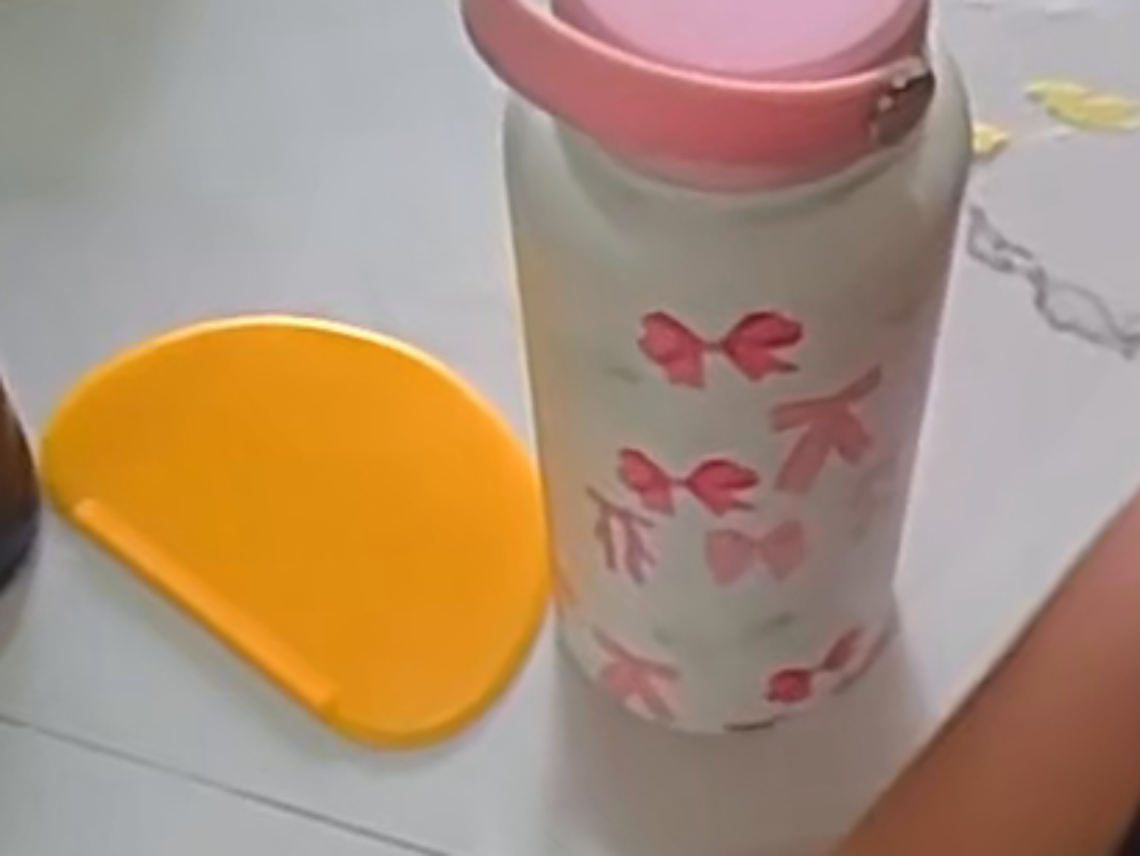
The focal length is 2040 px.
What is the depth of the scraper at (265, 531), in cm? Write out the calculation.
Endpoints: (108, 361), (513, 681)
Actual size ≈ 14.3 cm
Size in the image = √((513 - 108)² + (681 - 361)²) = 516 px
Distance = focal length · actual size / size in the image = 2040 · 14.3 / 516 = 56.5 cm
